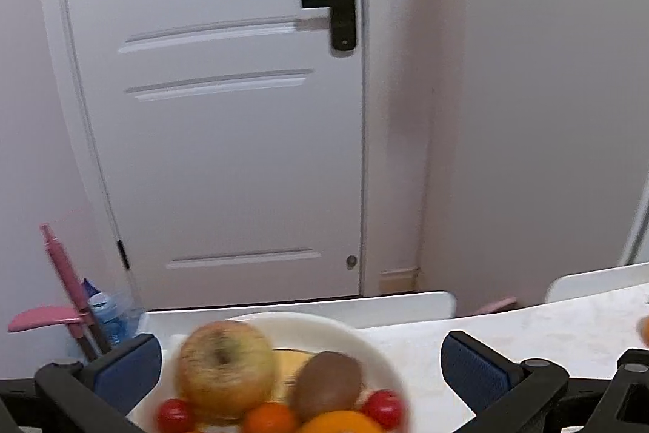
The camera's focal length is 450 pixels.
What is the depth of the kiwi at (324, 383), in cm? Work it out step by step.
Real size ≈ 5.3 cm
Edges: (290, 393), (361, 373)
Apparent size = √((361 − 290)² + (393 − 373)²) = 74 px
Distance = focal length × real size ÷ apparent size = 450 × 5.3 ÷ 74 = 32.2 cm
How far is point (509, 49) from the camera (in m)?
0.713
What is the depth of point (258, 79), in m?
1.114
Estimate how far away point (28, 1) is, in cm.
85.2
